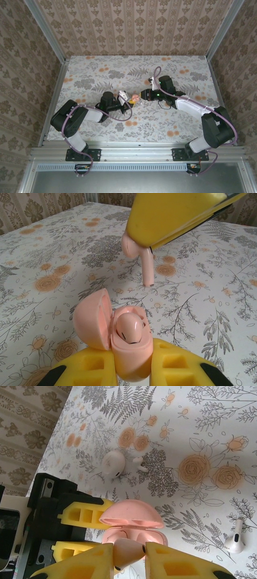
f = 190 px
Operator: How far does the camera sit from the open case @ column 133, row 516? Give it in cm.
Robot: about 12.5 cm
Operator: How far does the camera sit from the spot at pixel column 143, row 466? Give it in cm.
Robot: about 29.2 cm
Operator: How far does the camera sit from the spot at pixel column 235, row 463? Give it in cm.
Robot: about 20.2 cm
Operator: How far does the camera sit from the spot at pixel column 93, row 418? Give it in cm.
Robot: about 43.7 cm
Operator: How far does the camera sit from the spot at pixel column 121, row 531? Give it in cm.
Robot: about 13.8 cm
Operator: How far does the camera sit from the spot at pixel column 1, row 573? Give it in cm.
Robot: about 39.9 cm
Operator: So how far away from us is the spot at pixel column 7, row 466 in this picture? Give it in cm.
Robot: about 61.9 cm
